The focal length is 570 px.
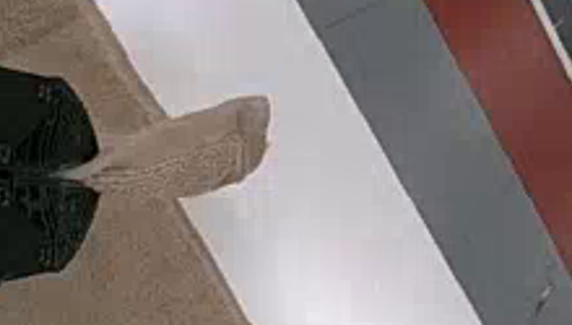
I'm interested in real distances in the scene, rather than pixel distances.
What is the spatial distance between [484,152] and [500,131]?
6.35 inches

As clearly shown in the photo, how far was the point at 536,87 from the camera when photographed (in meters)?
2.468

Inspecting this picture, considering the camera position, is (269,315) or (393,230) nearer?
(269,315)

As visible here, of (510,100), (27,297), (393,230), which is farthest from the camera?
(510,100)

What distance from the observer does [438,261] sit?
1.686ft

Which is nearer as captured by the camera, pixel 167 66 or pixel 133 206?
pixel 133 206

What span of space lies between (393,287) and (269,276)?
5.00 inches

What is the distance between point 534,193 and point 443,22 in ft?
2.512

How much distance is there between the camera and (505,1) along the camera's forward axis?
250.5 cm

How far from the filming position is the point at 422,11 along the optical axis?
2089mm

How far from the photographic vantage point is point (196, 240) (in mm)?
360

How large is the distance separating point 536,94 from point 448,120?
0.701 m

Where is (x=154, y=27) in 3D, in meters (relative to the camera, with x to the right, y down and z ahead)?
(-0.092, -0.095, 0.396)

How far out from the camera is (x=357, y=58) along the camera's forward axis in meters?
1.794

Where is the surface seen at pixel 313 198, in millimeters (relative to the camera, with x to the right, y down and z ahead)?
(21, 29, 443)

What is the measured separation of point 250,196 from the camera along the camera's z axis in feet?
1.336

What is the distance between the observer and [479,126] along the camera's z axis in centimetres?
211.4

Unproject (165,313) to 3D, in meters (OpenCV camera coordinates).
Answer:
(-0.072, 0.090, 0.334)

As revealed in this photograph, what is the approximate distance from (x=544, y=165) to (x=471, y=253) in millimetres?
700

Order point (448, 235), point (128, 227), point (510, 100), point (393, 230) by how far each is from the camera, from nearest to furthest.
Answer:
1. point (128, 227)
2. point (393, 230)
3. point (448, 235)
4. point (510, 100)

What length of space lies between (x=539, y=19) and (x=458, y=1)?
25.68 inches

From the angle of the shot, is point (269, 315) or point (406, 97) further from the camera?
point (406, 97)

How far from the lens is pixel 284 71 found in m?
0.459
